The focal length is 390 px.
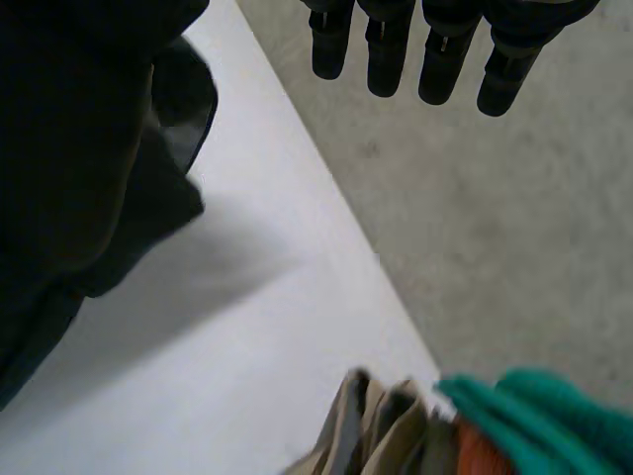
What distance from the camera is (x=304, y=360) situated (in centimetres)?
30.5

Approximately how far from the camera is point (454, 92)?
0.530 m

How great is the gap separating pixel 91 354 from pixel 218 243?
0.124m

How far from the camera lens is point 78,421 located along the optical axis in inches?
6.10

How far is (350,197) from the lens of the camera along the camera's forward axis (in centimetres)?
60.9

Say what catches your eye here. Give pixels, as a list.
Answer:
- dark cloth (79, 147)

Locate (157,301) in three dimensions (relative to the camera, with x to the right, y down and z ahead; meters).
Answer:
(-0.086, 0.037, 0.214)

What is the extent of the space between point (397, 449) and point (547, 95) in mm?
467

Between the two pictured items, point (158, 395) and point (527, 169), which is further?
point (527, 169)

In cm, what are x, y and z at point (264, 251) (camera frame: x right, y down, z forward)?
(-4.1, 1.5, 33.1)

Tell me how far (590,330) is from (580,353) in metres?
0.037

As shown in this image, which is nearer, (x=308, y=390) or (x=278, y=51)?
(x=308, y=390)

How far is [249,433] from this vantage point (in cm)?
22.4

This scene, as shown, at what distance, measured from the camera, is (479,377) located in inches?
22.91

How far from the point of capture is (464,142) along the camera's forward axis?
0.537m

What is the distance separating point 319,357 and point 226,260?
115 mm

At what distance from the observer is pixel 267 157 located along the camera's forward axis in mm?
429

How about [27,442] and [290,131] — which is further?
[290,131]
